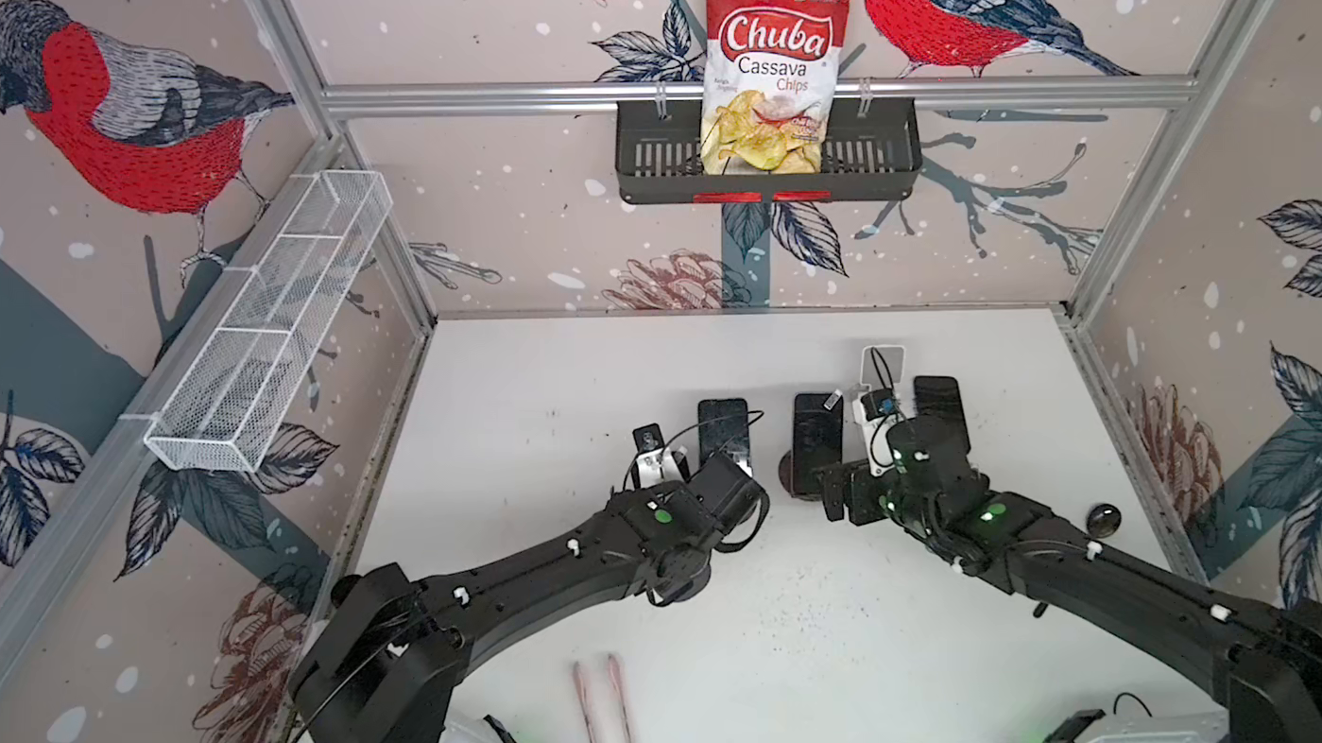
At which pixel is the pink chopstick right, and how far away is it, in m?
(613, 663), 0.831 m
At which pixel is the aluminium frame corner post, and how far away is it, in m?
(395, 241), 1.144 m
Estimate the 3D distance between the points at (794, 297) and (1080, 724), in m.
0.791
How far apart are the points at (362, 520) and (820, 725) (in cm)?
72.0
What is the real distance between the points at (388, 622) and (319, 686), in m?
0.053
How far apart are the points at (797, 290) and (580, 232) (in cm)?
39.6
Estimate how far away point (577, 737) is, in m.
0.808
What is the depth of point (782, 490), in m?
1.004
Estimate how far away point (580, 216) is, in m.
1.137
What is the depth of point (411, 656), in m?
0.419
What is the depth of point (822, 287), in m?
1.244
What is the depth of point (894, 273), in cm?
123.5
